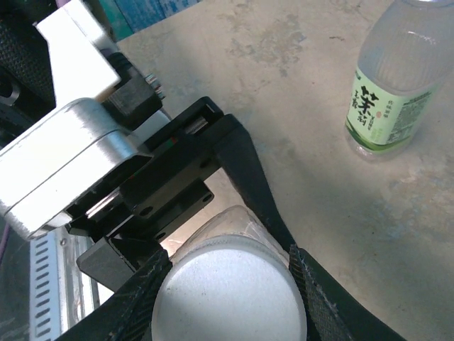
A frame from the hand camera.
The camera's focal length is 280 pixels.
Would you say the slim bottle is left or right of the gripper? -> right
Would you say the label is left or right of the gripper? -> right
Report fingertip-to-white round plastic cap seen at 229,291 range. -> 0.9 inches
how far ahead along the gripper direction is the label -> 6.7 inches
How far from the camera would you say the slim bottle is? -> 7.8 inches
